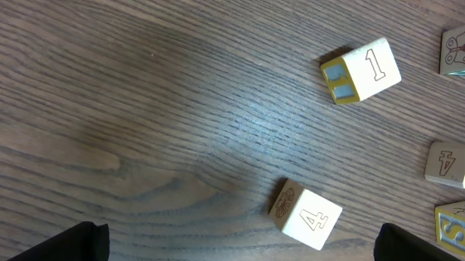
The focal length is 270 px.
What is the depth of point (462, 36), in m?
0.184
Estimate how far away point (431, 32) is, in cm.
19.9
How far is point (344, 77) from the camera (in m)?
0.168
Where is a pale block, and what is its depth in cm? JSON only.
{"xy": [305, 214], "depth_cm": 16.2}
